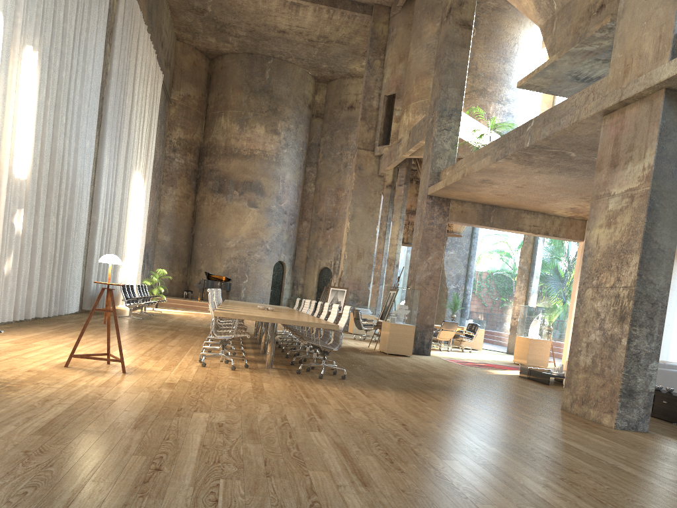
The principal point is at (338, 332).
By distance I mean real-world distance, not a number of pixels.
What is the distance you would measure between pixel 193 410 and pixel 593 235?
5498mm

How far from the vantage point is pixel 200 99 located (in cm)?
2690

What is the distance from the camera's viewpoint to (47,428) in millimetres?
3866

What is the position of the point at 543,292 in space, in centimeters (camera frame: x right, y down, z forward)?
(1322, -258, 3753)

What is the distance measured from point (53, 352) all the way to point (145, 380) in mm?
2001

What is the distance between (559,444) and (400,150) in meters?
14.3

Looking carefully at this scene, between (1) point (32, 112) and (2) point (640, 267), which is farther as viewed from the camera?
(1) point (32, 112)

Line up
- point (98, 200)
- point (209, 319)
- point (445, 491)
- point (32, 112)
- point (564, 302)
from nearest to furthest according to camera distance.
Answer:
point (445, 491) → point (32, 112) → point (98, 200) → point (209, 319) → point (564, 302)

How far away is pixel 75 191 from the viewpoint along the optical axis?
12096 millimetres

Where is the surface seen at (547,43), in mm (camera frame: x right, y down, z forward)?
(4589, -6347, 12783)

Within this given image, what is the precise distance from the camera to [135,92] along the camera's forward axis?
56.7 ft

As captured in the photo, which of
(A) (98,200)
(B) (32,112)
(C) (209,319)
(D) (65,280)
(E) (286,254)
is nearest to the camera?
(B) (32,112)

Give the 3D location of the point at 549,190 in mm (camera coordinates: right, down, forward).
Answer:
(4358, -2924, 11988)

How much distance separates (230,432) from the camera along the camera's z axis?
4.34 m

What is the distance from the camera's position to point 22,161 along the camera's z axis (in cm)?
934

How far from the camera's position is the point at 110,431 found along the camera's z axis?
3.97 meters

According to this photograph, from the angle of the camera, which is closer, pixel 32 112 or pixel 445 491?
pixel 445 491

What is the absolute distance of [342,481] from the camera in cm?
349

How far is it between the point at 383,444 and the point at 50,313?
30.6ft

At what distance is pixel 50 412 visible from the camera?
14.1 feet

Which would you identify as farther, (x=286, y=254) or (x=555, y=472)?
(x=286, y=254)

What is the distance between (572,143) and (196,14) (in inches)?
764

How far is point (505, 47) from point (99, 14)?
36.0 ft
